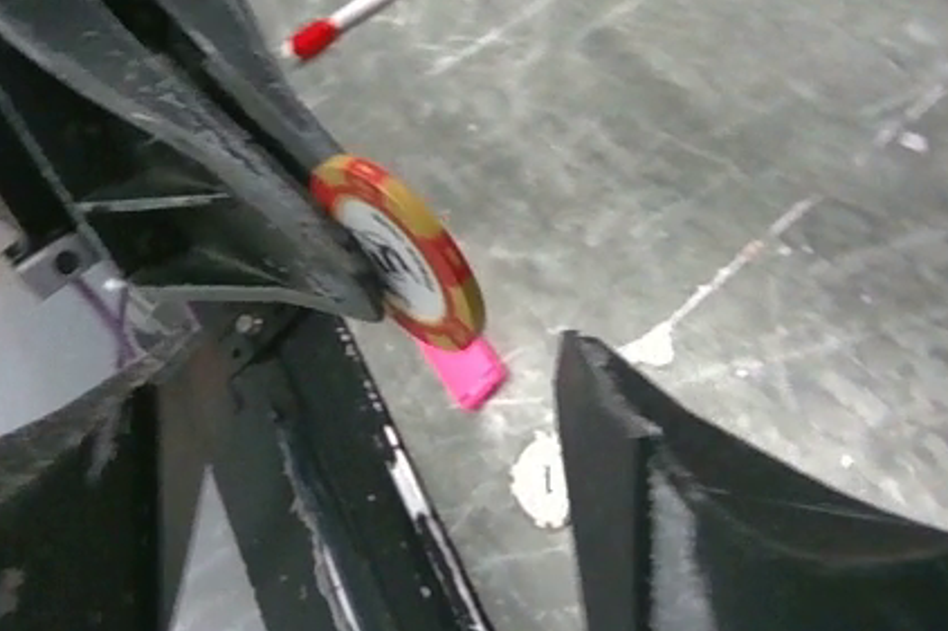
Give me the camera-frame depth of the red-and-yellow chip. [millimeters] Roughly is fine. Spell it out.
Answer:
One hundred sixty-six millimetres.
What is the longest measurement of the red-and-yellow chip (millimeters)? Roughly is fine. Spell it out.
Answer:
Thirty-eight millimetres.
